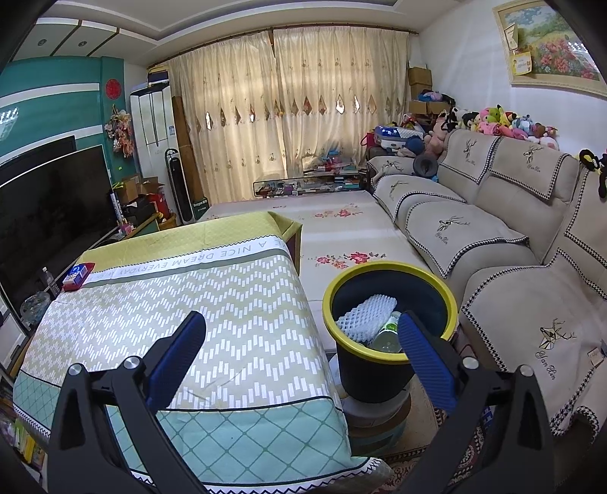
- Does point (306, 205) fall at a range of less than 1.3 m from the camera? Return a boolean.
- false
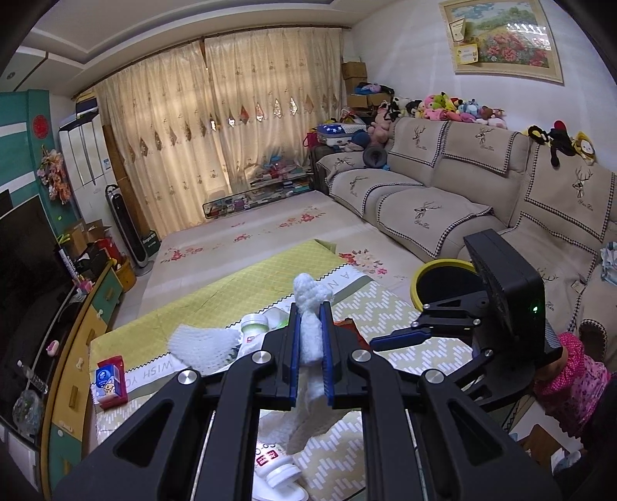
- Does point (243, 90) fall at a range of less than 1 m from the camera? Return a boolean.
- false
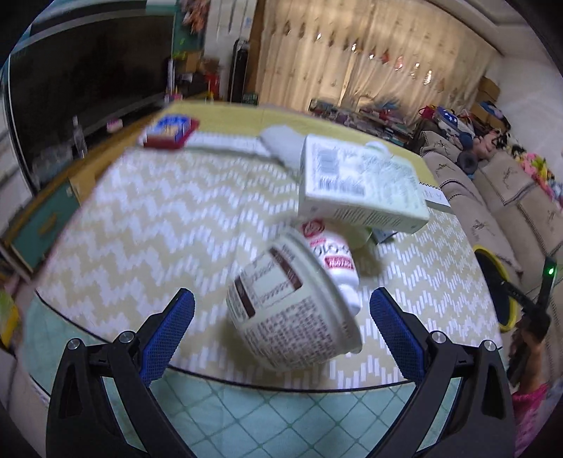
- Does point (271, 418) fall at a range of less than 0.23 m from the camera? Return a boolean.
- true
